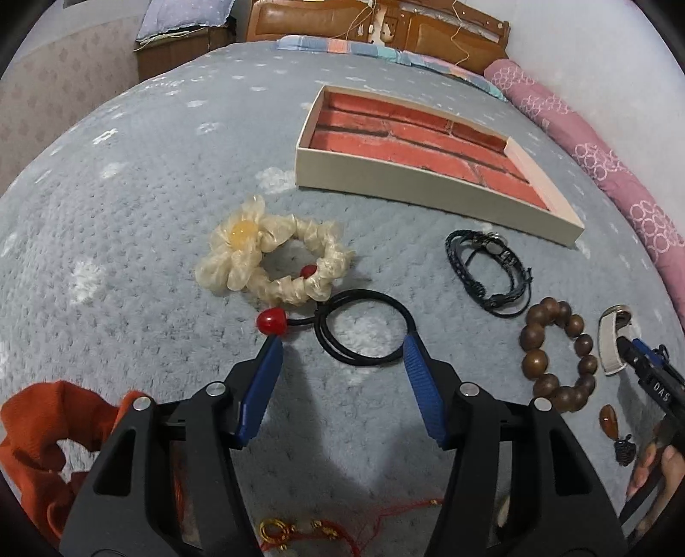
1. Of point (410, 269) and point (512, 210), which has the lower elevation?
point (410, 269)
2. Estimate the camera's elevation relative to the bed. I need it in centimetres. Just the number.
12.7
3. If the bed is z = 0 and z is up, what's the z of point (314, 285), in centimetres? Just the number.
1.6
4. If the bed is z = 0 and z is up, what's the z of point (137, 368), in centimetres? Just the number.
0.0
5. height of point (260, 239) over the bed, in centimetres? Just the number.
2.1
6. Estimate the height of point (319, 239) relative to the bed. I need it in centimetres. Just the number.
1.9
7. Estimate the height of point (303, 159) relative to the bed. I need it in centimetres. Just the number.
2.8
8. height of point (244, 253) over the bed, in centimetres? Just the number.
1.8
